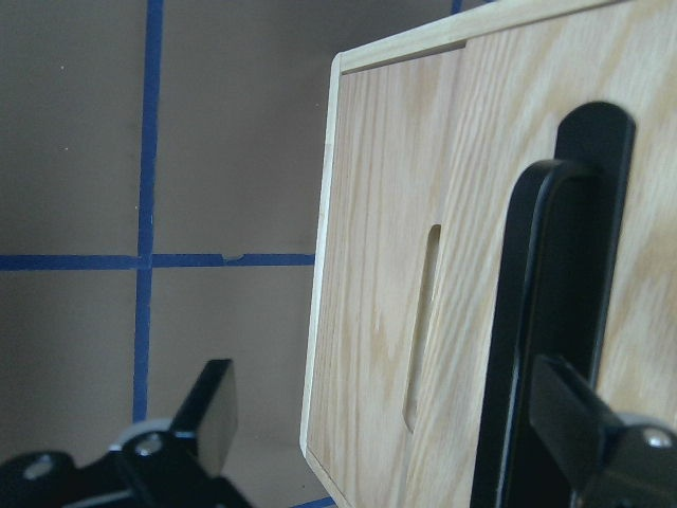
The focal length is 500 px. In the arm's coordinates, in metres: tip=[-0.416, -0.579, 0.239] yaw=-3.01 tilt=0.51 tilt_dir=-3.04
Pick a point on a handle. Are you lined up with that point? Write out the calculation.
Handle: pixel (530, 340)
Spot straight below the gripper: (211, 243)
Gap right in the image ≈ 0.052 m
Gap up in the image ≈ 0.005 m, ignoring height (the point only appears below the landing spot because of the viewpoint)
Image right, in the arm's axes = (cos(yaw), sin(yaw)) = (cos(-3.01), sin(-3.01)) = (-0.991, -0.131)
Image up, in the arm's axes = (-sin(yaw), cos(yaw)) = (0.131, -0.991)
Move = gap right · image right + gap up · image up = 0.052 · (-0.991, -0.131) + 0.005 · (0.131, -0.991) = (-0.051, -0.012) m
New position = tip + move = (-0.416, -0.579) + (-0.051, -0.012) = (-0.467, -0.591) m
Length of the move = √((-0.051)² + (-0.012)²) = 0.052 m
Lined up (within 0.02 m)? 0.052 ≥ 0.02, so no
